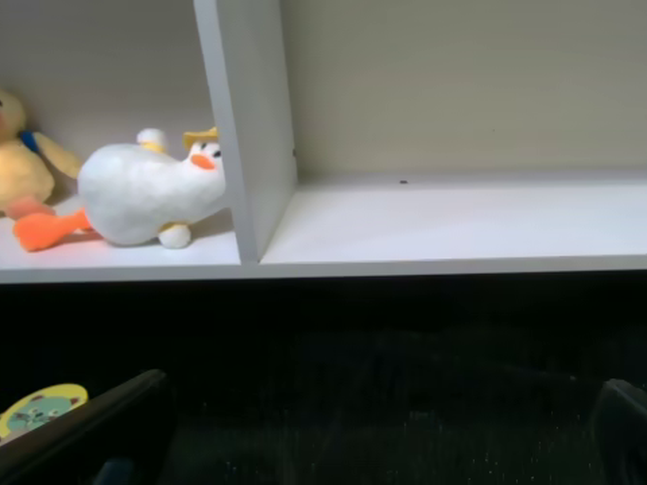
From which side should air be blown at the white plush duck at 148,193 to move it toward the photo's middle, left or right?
left

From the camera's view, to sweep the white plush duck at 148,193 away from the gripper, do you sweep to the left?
yes

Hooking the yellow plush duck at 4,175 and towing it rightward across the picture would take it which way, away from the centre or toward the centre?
toward the centre

